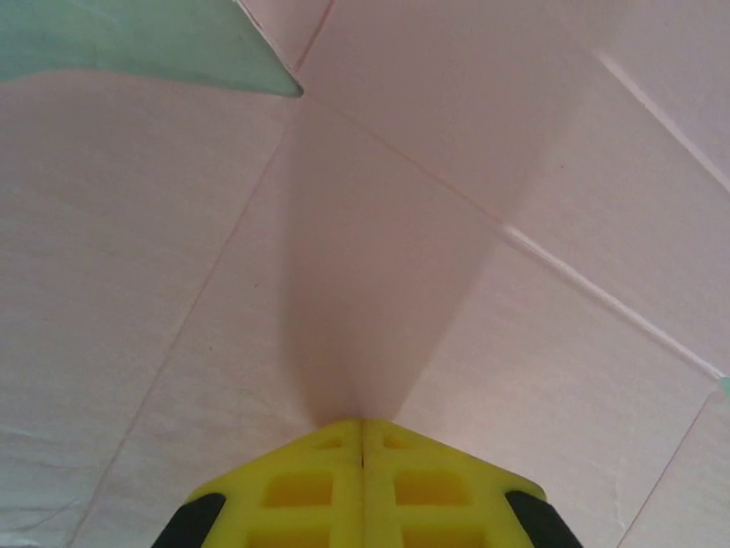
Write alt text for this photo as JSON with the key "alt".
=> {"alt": "A yellow gripper casting a shadow over a creased, pale pink surface, with a patch of green at the top left."}
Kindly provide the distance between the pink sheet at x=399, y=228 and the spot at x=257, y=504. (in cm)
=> 5.3
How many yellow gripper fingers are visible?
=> Two
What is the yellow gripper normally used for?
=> Grasping and holding objects
